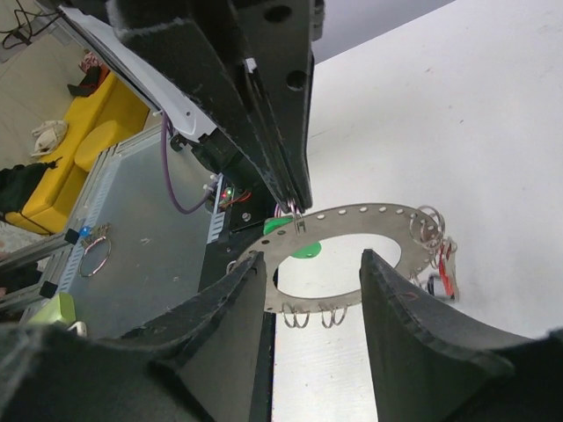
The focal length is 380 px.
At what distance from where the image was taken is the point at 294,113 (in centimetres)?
14.8

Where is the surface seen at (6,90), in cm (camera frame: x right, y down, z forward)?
(-183.5, -80.7, 271.8)

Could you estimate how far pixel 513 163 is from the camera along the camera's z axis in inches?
16.08

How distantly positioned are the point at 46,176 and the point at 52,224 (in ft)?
1.095

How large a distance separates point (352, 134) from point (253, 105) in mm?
460

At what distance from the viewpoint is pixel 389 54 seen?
2.118 feet

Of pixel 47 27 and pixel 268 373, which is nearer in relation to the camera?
pixel 268 373

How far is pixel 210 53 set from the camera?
0.114 meters

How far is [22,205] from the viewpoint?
240.7cm

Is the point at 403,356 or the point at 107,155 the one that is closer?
the point at 403,356

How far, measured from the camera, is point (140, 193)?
82.5 centimetres

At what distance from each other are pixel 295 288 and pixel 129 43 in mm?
398

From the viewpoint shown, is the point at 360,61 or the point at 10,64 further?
the point at 10,64

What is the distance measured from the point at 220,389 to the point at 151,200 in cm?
74.8

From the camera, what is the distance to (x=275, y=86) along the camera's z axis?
0.135 m

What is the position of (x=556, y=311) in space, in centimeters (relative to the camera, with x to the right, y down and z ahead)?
(24.1, 8.8, 30.8)

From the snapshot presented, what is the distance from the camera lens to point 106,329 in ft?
2.063
